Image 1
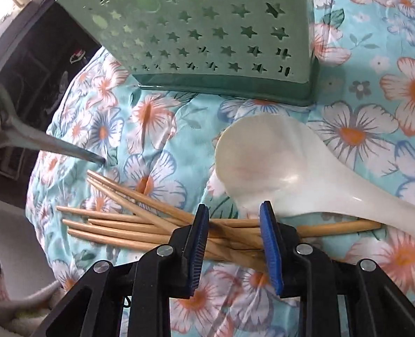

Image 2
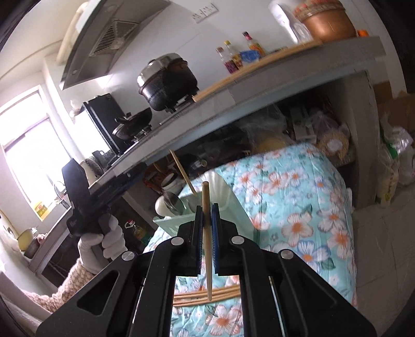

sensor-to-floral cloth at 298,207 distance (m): 0.289
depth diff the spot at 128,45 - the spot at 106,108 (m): -0.252
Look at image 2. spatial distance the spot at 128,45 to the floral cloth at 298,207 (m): 1.519
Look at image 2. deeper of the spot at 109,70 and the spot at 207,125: spot at 109,70
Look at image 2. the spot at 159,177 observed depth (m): 1.247
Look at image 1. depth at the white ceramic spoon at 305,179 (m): 0.122
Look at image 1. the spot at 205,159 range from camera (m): 0.157
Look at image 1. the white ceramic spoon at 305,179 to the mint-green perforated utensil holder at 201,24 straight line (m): 0.115
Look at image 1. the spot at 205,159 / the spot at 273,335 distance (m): 0.131
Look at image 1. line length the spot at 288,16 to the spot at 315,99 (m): 0.076
